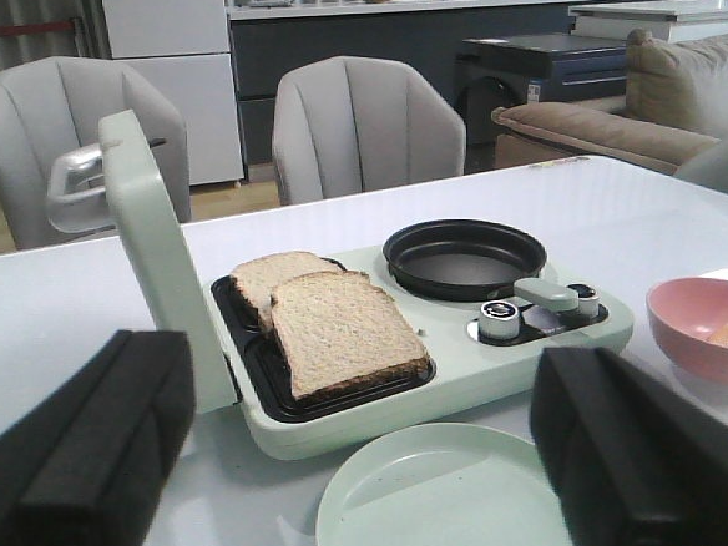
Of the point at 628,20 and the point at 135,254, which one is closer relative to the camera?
the point at 135,254

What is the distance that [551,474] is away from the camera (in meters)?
0.10

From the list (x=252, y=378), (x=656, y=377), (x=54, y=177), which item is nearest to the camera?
(x=54, y=177)

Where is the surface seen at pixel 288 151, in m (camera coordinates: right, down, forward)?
(-0.169, -0.273, 1.359)

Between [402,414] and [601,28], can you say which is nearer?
[402,414]

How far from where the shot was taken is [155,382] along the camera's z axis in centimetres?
9.2

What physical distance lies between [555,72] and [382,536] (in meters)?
2.05

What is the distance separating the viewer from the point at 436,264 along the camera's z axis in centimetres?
65.2

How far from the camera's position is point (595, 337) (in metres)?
0.52

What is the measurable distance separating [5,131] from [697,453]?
168.7 cm

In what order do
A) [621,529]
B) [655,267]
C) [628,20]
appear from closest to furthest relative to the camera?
1. [621,529]
2. [655,267]
3. [628,20]

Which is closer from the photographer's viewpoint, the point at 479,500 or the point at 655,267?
the point at 479,500

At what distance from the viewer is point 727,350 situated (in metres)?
0.49

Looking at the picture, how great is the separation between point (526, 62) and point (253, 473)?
207.0 cm

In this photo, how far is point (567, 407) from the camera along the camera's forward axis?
0.305 feet

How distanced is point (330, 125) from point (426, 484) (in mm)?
1141

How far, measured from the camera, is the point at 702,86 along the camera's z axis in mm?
1894

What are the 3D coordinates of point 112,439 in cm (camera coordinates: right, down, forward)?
(-3.2, 2.1, 7.9)

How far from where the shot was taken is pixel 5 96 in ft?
4.86

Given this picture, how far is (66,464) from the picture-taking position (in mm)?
74

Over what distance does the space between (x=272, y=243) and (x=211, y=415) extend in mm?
365

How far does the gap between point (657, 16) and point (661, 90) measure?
2.207 feet

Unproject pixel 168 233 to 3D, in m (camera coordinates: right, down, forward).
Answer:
(-0.107, -0.022, 0.335)
